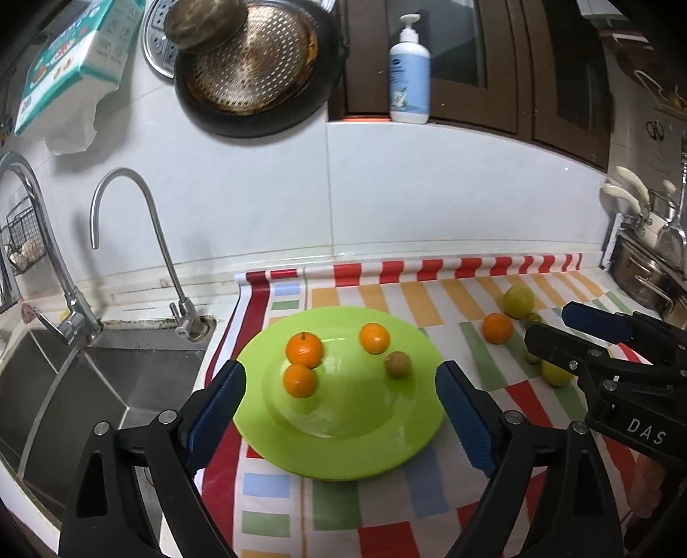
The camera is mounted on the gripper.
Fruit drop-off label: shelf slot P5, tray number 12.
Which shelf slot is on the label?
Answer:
The shelf slot is P5.
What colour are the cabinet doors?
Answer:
The cabinet doors are dark brown.
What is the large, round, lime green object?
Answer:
Plate
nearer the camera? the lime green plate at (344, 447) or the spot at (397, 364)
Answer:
Closer: the lime green plate
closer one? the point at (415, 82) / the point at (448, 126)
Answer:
It's the point at (415, 82).
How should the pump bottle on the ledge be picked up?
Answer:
Grip it around the body and keep it upright, without pressing the pump.
